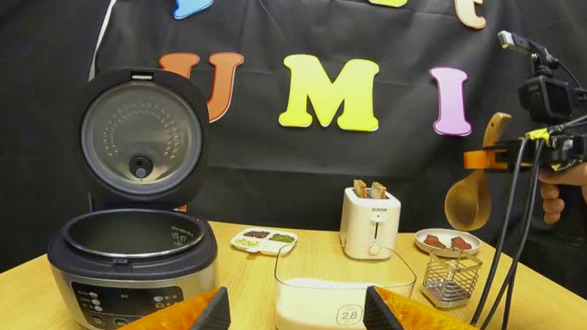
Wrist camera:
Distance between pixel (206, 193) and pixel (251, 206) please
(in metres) About 0.161 metres, straight-line.
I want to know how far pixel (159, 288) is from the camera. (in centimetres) It's 24.5 centimetres away.
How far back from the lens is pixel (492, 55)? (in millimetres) Maybe 843 millimetres.
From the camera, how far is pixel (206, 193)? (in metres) 0.955 metres from the camera.
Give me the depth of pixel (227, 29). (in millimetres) Looks like 938 millimetres.
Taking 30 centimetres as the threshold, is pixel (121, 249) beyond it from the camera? yep
